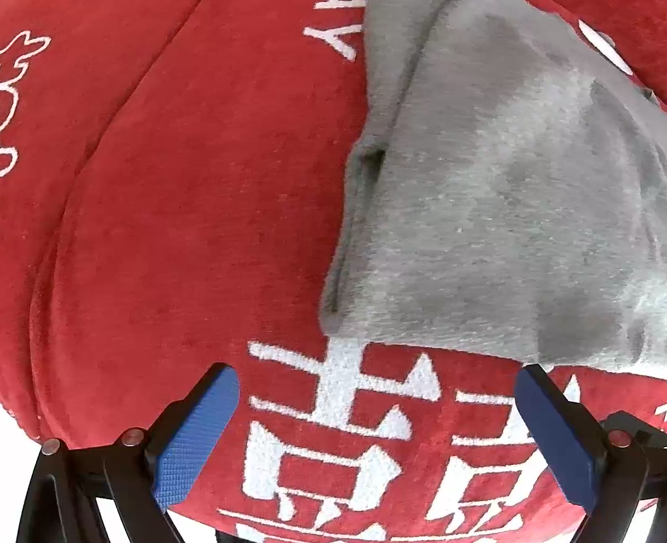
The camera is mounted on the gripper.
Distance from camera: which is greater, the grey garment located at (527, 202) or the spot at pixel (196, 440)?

the grey garment located at (527, 202)

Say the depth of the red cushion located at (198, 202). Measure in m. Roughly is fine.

0.15 m

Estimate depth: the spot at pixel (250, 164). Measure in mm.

154 mm

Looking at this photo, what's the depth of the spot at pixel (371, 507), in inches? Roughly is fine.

6 in

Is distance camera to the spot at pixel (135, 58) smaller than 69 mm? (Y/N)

N

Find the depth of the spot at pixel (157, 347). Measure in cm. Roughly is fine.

15 cm

